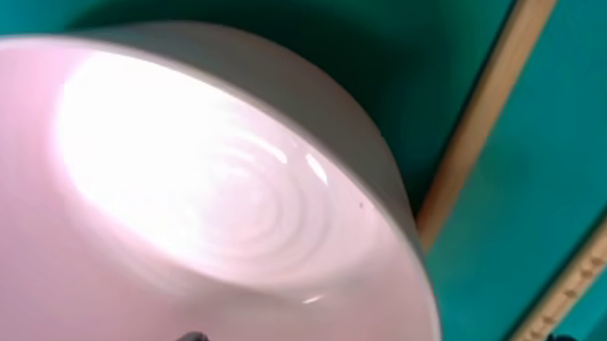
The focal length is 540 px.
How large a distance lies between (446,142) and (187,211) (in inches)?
2.89

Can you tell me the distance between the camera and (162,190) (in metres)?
0.152

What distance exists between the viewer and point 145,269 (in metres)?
0.164

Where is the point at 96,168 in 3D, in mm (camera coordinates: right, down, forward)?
(-54, 0, 151)

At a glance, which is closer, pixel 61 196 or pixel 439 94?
pixel 439 94

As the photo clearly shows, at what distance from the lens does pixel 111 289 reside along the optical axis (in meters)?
0.160

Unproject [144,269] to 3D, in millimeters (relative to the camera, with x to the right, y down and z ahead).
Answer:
(-46, 29, 164)

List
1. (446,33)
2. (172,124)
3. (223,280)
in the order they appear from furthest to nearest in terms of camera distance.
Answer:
(223,280) → (172,124) → (446,33)

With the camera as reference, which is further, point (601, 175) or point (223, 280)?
point (223, 280)

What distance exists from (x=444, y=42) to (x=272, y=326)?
0.314 feet

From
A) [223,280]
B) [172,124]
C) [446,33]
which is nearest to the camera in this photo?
[446,33]

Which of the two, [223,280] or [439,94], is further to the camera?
[223,280]

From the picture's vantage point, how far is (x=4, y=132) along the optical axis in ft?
0.432

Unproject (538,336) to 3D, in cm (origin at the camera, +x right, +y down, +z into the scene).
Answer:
(7.1, 5.0, 15.3)

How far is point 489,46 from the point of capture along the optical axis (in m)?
0.117

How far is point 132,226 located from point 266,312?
46mm

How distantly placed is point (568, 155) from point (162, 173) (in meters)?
0.105

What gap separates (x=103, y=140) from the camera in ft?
0.475

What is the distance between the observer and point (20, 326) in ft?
0.489

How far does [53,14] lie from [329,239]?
0.088 m

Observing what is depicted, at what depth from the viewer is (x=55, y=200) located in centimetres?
15.3

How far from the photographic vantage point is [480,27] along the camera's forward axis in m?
0.115

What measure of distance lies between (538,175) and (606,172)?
0.054ft
